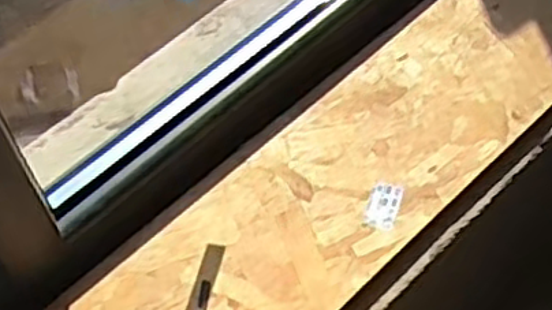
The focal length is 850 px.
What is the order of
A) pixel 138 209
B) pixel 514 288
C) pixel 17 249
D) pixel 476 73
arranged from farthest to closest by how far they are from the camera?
pixel 514 288
pixel 476 73
pixel 138 209
pixel 17 249

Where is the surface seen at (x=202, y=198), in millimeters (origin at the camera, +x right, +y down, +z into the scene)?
(-70, 42, 827)

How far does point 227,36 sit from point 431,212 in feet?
1.020

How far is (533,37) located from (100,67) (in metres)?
1.340

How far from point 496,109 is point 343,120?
155mm

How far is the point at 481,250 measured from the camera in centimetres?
165.5

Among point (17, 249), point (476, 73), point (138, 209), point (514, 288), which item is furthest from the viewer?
point (514, 288)

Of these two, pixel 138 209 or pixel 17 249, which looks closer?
pixel 17 249

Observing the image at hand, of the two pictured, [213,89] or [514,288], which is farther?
[514,288]

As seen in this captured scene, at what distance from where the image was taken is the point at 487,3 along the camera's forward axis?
3.085ft

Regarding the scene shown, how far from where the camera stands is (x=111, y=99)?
89.9cm

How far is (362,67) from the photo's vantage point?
900mm

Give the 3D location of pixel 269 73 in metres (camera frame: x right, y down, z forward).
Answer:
(-0.006, -0.082, 0.856)

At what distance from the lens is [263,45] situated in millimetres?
878

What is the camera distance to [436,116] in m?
0.859

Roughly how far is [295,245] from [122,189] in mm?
168

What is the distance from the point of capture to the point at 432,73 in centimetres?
88.9

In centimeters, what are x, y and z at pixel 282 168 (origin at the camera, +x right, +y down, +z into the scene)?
(0.6, 1.3, 83.4)

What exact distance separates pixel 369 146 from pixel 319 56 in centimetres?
11.0

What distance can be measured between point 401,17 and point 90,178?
0.383m

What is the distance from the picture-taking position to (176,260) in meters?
0.787

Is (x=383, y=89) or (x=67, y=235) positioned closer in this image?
(x=67, y=235)

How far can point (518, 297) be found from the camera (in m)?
1.572
